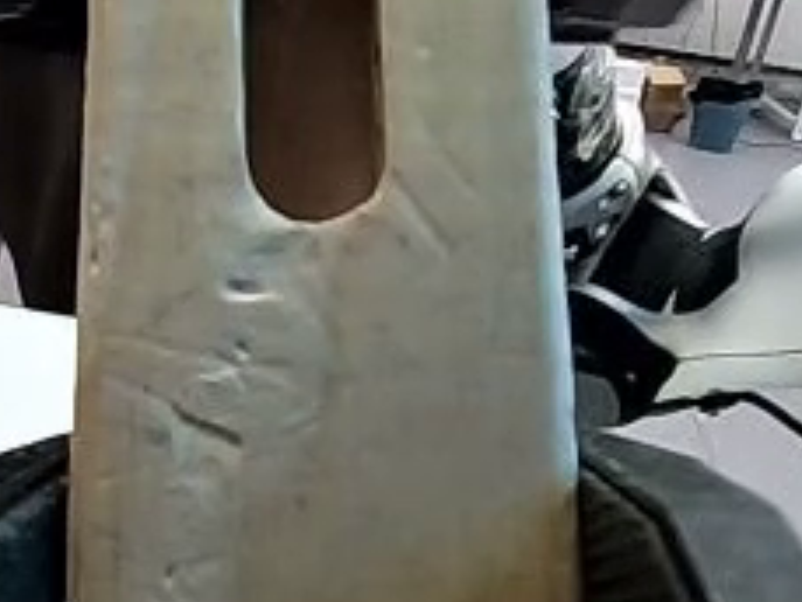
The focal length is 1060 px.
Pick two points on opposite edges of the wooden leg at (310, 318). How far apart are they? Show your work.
Physical size ≈ 3.8 cm
Edge pixels: (82, 318), (562, 318)
Size in the image = 562 − 82 = 480 px
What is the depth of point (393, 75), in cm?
8.7
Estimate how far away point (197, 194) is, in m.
0.085
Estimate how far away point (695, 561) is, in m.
0.069
